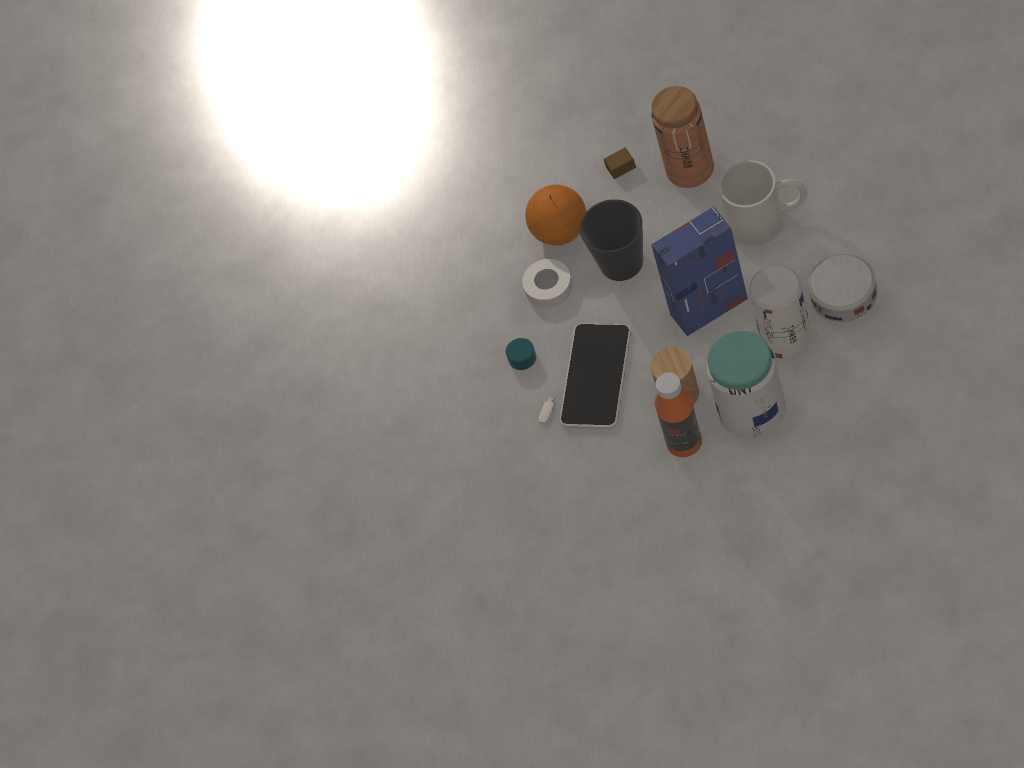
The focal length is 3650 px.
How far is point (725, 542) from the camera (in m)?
4.469
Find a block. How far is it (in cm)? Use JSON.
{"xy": [619, 163], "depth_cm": 477.2}
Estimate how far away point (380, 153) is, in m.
4.879
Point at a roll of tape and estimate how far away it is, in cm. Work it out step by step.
Location: (552, 293)
Endpoints: (524, 290), (570, 275)
Apparent size = √((570 − 524)² + (290 − 275)²) = 48 px
Physical size ≈ 6.2 cm
Depth = focal length × physical size / apparent size = 3650 × 6.2 / 48 = 471.5 cm
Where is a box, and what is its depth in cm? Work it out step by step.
Location: (700, 271)
Endpoints: (664, 293), (735, 250)
Apparent size = √((735 − 664)² + (293 − 250)²) = 83 px
Physical size ≈ 10.5 cm
Depth = focal length × physical size / apparent size = 3650 × 10.5 / 83 = 461.7 cm
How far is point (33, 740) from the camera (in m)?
4.501
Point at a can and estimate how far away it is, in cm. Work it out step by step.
Location: (842, 288)
Endpoints: (836, 255), (849, 320)
Apparent size = √((849 − 836)² + (320 − 255)²) = 66 px
Physical size ≈ 8.7 cm
Depth = focal length × physical size / apparent size = 3650 × 8.7 / 66 = 481.1 cm
